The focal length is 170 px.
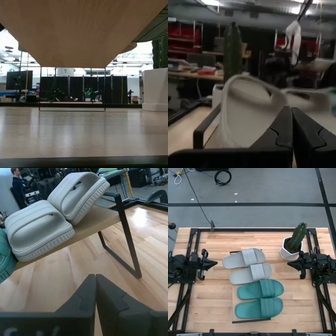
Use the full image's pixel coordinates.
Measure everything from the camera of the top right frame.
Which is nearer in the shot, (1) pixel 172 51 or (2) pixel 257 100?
(2) pixel 257 100

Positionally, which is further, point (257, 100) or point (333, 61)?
point (333, 61)

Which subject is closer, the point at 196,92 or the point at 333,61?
the point at 333,61

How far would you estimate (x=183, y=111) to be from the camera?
2.370 ft

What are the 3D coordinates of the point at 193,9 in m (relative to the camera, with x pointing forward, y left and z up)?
(5.171, 1.679, 2.188)

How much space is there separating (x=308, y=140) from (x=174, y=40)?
5792mm

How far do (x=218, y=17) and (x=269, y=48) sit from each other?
175.4cm

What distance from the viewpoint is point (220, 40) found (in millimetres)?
5181

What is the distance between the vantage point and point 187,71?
96.54 inches

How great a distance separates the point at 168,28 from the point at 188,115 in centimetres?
530.8

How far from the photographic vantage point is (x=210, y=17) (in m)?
5.144

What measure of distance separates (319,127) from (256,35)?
5.071m

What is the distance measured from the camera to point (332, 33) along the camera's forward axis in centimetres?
453.9

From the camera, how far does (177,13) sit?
17.097 ft

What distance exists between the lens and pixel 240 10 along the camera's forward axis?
4972mm

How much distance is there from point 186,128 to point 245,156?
0.621 meters

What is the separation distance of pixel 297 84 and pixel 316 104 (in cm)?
29.6

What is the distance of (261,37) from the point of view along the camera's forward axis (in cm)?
491.8

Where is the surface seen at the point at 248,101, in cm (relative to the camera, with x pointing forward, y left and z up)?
(30.1, 0.5, -3.1)

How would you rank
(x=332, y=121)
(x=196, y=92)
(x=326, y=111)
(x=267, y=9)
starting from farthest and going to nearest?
(x=267, y=9) > (x=196, y=92) > (x=326, y=111) > (x=332, y=121)

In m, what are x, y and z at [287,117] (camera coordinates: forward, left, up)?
(0.085, -0.019, -0.017)

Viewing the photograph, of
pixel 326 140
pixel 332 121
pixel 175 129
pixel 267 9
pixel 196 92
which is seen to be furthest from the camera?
pixel 267 9

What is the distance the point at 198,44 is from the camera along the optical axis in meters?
5.210
